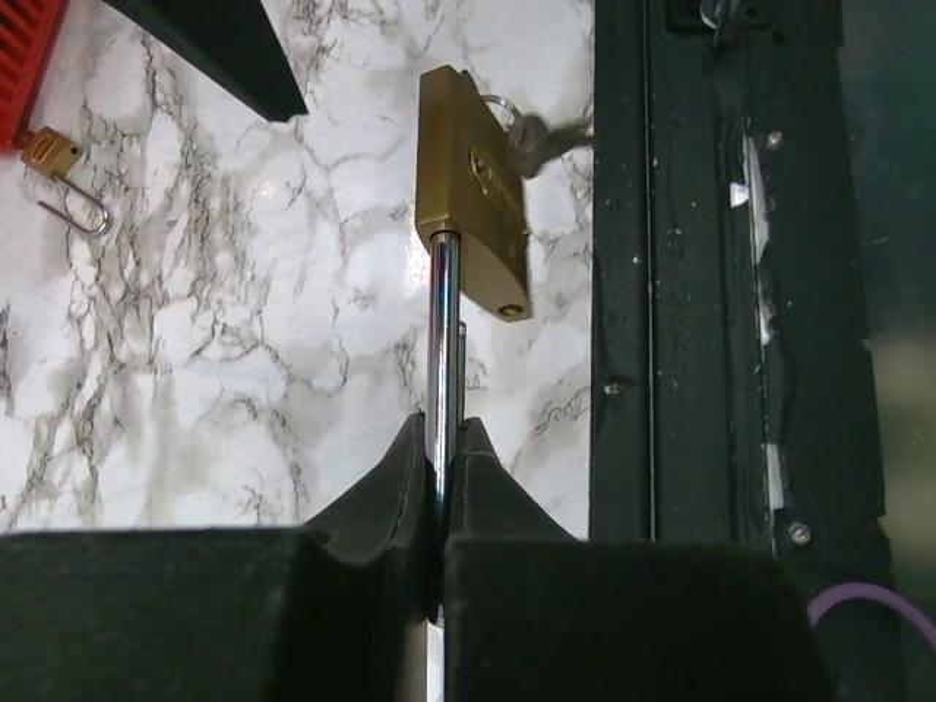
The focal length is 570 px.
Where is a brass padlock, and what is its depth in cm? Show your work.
Position in the image: (470, 183)
Endpoints: (467, 80), (474, 301)
Span in pixels = √((474 - 467)² + (301 - 80)²) = 221 px
True span ≈ 5.6 cm
Depth = focal length × true span / span in pixels = 570 × 5.6 / 221 = 14.4 cm
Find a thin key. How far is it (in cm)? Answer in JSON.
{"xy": [541, 145], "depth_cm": 37.2}
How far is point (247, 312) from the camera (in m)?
0.36
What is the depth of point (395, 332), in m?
0.35
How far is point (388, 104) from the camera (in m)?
0.39
